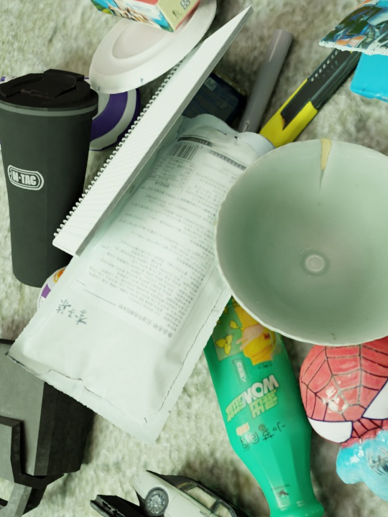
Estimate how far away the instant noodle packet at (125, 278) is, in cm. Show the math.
Edges: (252, 133), (81, 403)
Real span ≈ 27.2 cm
Apparent span = √((252 - 81)² + (403 - 133)²) = 320 px
Focal length ≈ 660 px
Distance from the camera = focal length · real span / apparent span = 660 · 27.2 / 320 = 56.1 cm
